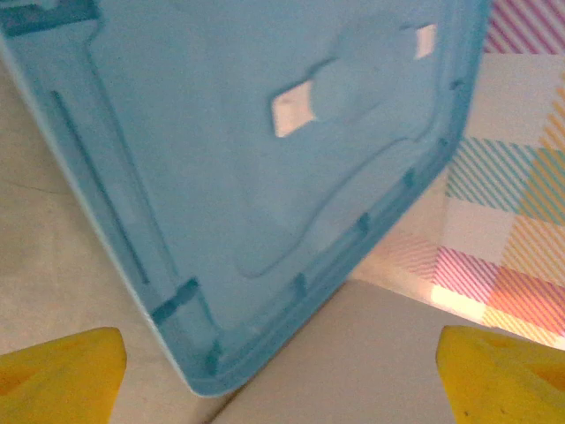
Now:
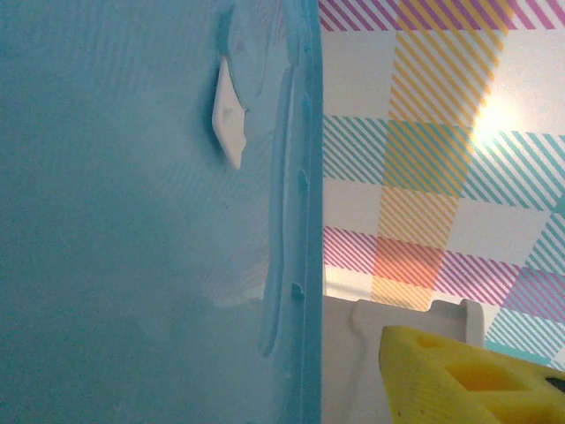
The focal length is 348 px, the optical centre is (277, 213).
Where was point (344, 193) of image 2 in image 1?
[470, 215]
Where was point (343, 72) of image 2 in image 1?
[493, 95]
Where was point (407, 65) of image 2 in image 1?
out of view
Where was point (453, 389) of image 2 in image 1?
on the gripper
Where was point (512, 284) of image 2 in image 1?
out of view
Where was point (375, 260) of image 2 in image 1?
[492, 289]
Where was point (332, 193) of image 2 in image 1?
[455, 213]
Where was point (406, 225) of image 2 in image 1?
[538, 260]
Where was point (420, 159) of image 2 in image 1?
out of view
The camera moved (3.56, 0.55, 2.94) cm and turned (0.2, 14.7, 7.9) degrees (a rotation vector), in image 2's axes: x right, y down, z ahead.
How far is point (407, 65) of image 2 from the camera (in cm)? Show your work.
In image 1: out of view, so can't triangulate
Estimated depth ~ 32.2 cm
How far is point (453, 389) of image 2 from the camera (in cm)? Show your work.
In image 1: it moves with the camera, so can't triangulate
Estimated depth ~ 5.9 cm
